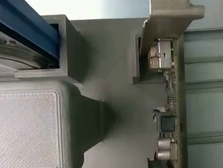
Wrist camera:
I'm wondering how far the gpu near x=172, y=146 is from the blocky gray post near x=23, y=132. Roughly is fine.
approx. 81 millimetres
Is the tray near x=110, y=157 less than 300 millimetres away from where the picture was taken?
yes
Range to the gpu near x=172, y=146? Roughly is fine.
approx. 139 millimetres
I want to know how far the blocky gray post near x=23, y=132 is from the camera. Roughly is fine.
approx. 81 millimetres
